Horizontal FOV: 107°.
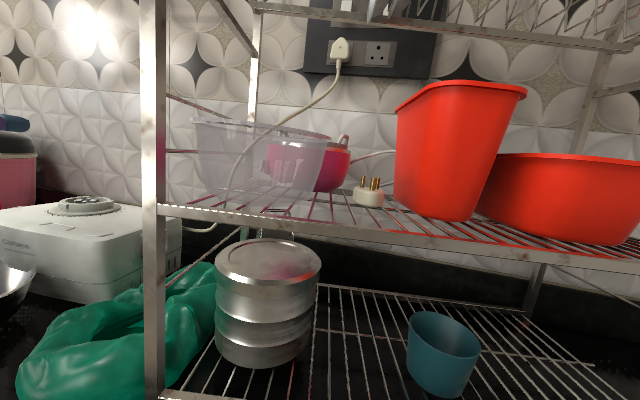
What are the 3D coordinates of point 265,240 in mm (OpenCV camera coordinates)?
(-82, 61, 358)

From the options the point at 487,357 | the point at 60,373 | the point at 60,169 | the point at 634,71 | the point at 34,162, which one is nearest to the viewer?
the point at 60,373

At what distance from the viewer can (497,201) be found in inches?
11.11

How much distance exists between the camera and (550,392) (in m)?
0.330

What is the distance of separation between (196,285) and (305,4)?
0.584m

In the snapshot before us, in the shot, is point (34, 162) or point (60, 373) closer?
point (60, 373)

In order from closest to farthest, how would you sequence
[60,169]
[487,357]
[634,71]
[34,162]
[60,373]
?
1. [60,373]
2. [487,357]
3. [634,71]
4. [34,162]
5. [60,169]

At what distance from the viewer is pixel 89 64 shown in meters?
0.648

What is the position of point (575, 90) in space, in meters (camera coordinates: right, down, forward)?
(0.464, -0.199, 0.434)

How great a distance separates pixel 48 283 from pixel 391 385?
52.1cm

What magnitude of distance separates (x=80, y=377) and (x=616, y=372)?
0.725m

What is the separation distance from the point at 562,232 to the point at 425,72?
37.3 cm

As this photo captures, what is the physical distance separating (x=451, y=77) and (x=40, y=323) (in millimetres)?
792

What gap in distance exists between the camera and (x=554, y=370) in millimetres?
370

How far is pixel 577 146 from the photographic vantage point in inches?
15.86

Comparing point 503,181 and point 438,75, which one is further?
point 438,75

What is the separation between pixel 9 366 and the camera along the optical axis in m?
0.277

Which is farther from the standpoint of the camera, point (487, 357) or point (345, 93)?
point (345, 93)

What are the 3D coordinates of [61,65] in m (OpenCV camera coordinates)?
(-0.723, -0.376, 0.668)

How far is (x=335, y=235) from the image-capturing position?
0.640 ft

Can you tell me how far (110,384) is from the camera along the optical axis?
0.758 feet

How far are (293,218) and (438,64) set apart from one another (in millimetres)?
471

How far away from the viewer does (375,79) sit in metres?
0.502
